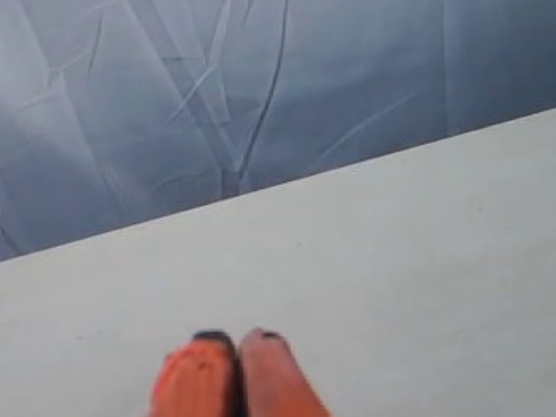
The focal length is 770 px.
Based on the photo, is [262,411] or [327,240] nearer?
[262,411]

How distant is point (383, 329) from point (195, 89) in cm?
34.6

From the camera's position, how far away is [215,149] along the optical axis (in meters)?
0.86

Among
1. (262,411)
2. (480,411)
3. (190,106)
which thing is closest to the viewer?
(262,411)

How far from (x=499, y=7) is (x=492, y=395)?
450 millimetres

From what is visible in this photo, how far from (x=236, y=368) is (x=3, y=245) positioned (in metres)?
0.81

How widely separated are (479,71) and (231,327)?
0.44 m

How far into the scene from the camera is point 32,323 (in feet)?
2.17

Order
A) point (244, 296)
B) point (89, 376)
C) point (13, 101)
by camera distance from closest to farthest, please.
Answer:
point (89, 376) < point (244, 296) < point (13, 101)

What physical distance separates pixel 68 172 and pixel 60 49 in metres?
0.14

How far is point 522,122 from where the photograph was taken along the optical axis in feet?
2.53

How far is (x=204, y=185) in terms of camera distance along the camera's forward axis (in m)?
0.89

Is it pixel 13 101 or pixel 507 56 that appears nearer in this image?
pixel 13 101

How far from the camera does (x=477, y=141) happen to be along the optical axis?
0.76 m

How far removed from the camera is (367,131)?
2.934ft

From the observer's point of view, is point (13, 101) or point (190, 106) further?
point (190, 106)

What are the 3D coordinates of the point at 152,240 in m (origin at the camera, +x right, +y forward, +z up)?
(-0.117, 0.718, -0.030)

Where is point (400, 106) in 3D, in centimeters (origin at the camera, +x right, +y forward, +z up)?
(13.7, 88.2, 11.5)

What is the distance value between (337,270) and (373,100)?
0.28m

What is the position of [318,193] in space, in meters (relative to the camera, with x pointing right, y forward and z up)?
(0.038, 0.735, 0.014)

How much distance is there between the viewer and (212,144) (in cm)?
85.9

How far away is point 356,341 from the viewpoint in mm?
597

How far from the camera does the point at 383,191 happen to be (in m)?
0.72
